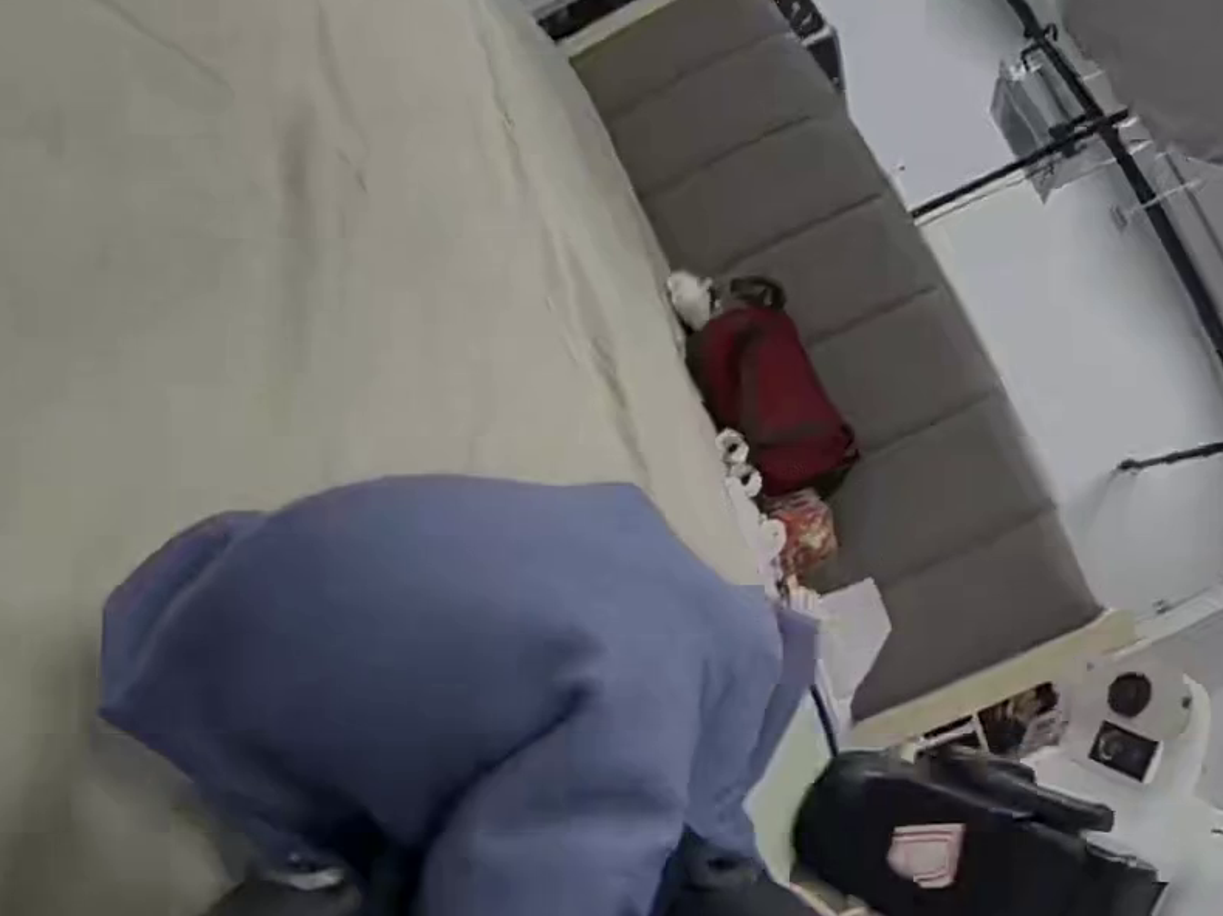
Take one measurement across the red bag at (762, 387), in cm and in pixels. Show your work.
True size ~ 25.0 cm
Endpoints: (721, 310), (819, 493)
Size in pixels = sqrt((819 - 721)**2 + (493 - 310)**2) = 208 px
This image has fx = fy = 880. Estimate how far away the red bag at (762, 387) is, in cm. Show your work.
Depth = focal length * true size / size in pixels = 880 * 25.0 / 208 = 105.8 cm
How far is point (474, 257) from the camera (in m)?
0.407
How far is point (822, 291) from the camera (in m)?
1.135
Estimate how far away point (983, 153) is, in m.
6.116
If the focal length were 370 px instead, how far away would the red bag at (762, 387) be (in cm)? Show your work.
Depth = focal length * true size / size in pixels = 370 * 25.0 / 208 = 44.5 cm
